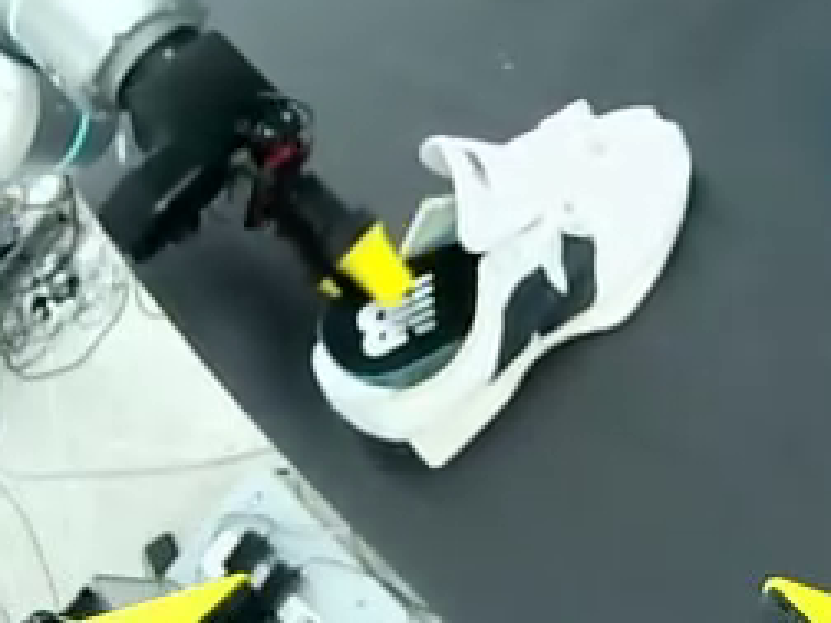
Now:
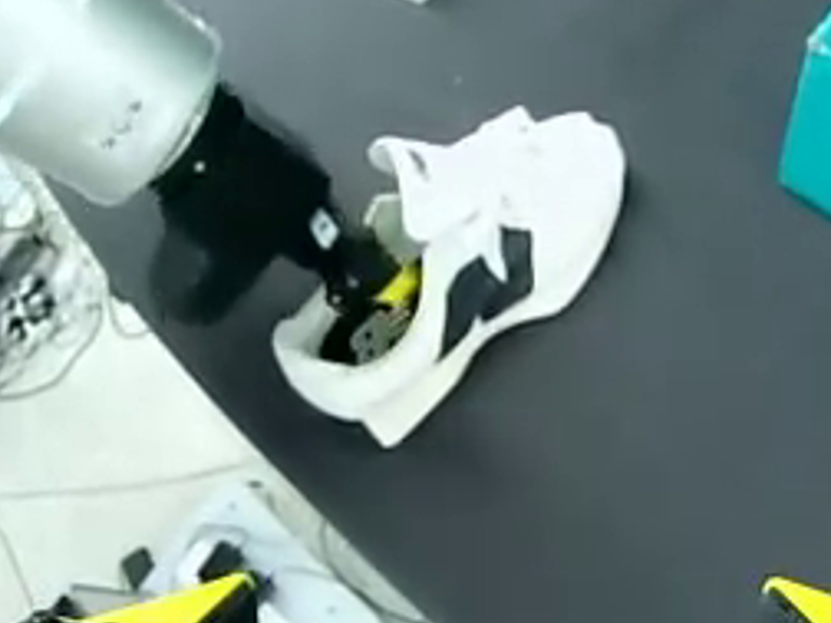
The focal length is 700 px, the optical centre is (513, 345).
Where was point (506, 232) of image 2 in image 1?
[567, 240]
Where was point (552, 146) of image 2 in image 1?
[615, 145]
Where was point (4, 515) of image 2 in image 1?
[26, 497]
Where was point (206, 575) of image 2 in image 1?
[230, 566]
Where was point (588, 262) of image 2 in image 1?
[652, 270]
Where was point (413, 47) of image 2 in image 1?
[459, 30]
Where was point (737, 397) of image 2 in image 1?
[806, 422]
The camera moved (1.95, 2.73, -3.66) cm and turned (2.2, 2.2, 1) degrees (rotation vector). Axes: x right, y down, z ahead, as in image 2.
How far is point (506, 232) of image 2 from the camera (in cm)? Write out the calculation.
In image 1: (567, 240)
Lens distortion: small
With the camera's turn undone = (567, 240) rotated by (-2.2, -2.2, -1) degrees = (538, 267)
Parallax in y = 267 - 232 = 35 px
Pixels from centre = 267 - 345 = -78 px
Depth = (focal length × move down - pixels from centre × move ahead) / parallax = (700 × 2.73 - (-78) × (-3.66)) / 35 = (1911 - 285.48) / 35 = 1625.52 / 35 = 46.4 cm
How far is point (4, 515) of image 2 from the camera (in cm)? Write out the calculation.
In image 1: (26, 497)
Lens distortion: too large to triangulate
Depth by eye ≈ 140.8 cm
